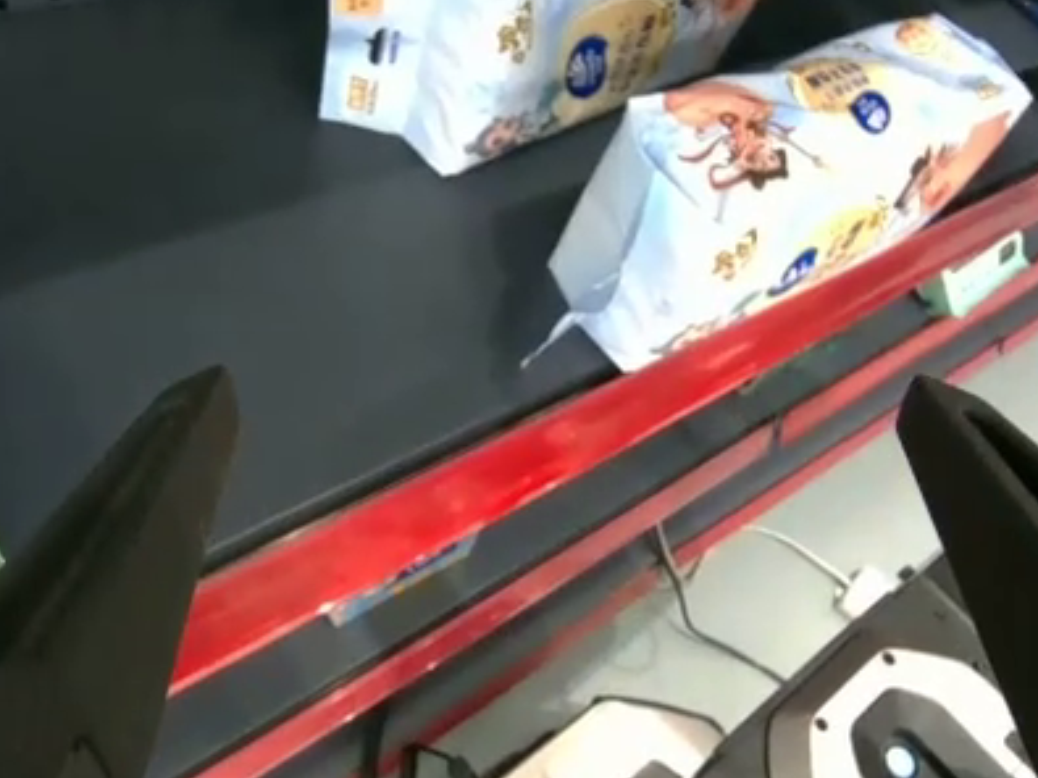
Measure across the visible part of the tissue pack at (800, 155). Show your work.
True span ≈ 23.5 cm
Edges: (553, 272), (1000, 62)
Apparent span = sqrt((1000 - 553)^2 + (272 - 62)^2) = 494 px
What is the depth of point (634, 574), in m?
1.26
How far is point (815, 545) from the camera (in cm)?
145.1
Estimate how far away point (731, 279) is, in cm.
35.3
